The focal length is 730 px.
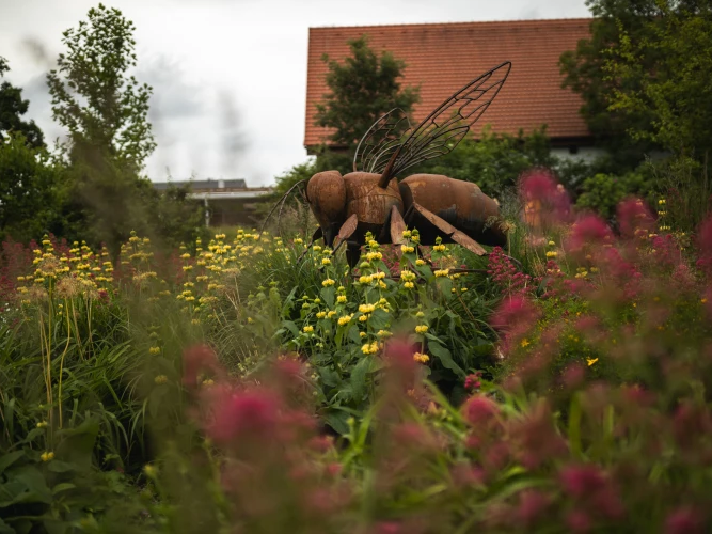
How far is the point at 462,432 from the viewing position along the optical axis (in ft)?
7.23

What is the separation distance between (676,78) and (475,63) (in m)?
11.6

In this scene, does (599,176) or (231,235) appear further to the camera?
(599,176)

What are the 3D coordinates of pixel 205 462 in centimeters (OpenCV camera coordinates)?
(-51, 66, 246)

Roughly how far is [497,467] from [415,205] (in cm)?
320

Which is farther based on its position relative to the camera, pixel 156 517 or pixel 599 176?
pixel 599 176

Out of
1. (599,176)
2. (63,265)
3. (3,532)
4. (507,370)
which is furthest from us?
(599,176)

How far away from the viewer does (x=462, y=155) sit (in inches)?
727

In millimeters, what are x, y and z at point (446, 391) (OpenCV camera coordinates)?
(538, 737, 4334)

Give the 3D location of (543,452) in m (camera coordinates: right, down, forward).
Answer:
(0.44, 0.43, 1.71)

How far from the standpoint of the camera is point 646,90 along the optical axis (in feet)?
48.1

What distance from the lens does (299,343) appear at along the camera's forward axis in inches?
164

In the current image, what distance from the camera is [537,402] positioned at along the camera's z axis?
229 centimetres

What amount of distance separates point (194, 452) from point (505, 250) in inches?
126

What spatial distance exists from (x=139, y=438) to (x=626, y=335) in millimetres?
2758

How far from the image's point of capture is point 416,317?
3.84 m

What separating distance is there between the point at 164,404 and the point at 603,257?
2.04 m

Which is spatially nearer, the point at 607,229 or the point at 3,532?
the point at 3,532

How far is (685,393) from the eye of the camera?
2.39 metres

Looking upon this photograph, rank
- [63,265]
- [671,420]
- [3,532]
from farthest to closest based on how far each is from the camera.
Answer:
[63,265], [3,532], [671,420]

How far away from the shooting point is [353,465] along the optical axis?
216cm

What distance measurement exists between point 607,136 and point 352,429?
857 inches

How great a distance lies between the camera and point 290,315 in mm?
5248
